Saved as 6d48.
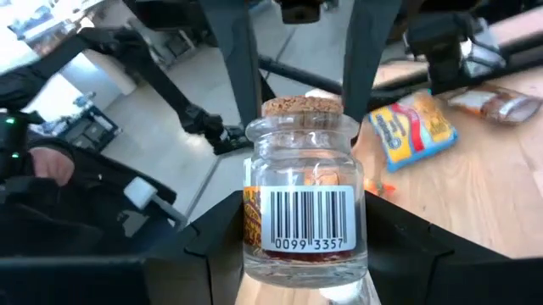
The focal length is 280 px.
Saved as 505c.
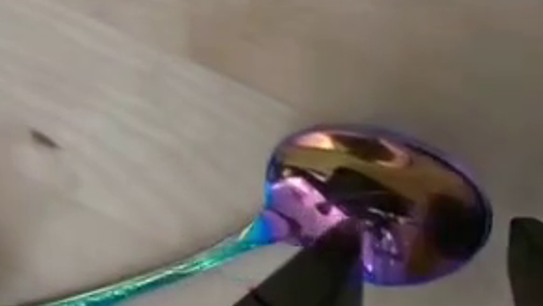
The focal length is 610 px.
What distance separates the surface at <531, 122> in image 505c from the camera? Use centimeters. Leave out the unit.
10.0
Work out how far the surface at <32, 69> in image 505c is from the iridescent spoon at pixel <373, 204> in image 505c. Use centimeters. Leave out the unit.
8.0
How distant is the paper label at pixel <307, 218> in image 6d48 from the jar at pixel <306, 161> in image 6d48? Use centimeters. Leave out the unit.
1.6
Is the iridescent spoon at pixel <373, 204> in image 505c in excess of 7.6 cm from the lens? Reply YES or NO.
YES
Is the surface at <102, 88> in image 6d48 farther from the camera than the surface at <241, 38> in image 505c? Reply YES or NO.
YES
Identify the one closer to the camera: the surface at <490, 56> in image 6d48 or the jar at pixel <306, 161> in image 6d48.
jar at pixel <306, 161> in image 6d48
